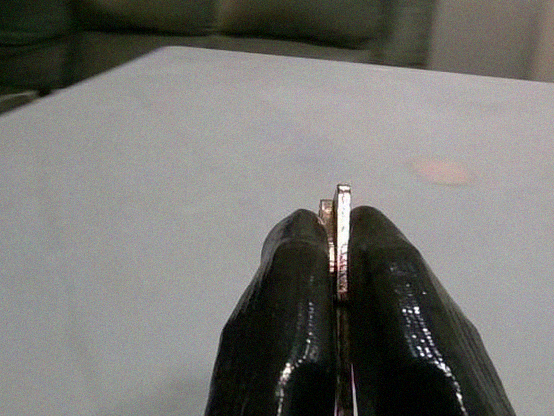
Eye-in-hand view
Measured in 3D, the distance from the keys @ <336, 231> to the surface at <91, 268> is 16.2 centimeters.
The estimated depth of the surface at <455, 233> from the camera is 25.6 centimeters.
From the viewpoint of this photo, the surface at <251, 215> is 26.4 centimeters away.
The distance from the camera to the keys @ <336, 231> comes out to 9.0 centimeters.
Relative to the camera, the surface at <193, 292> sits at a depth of 20.2 centimeters.
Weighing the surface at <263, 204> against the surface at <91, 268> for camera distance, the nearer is the surface at <91, 268>.
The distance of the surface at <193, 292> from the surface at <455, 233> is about 15.5 centimeters.
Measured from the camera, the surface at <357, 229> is 8.4 centimeters away.
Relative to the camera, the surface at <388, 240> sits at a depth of 7.6 centimeters.
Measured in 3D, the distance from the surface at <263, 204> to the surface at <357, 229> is 19.4 centimeters.
